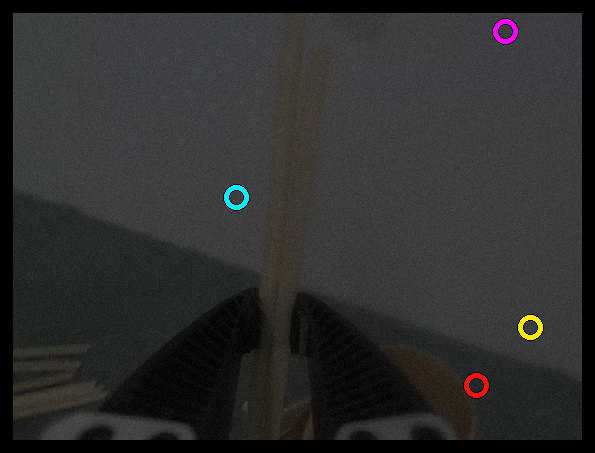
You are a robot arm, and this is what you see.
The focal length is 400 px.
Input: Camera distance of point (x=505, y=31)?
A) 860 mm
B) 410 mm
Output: B
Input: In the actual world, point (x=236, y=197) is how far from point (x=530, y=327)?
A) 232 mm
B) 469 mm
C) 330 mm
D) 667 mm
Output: B
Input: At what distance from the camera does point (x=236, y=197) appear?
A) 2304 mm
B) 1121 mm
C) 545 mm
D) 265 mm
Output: C
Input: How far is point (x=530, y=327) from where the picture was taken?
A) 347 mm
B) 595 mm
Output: B
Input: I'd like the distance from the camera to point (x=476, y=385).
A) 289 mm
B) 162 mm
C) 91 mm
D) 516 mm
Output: D
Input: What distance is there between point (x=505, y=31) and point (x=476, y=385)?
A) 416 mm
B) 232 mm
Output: A
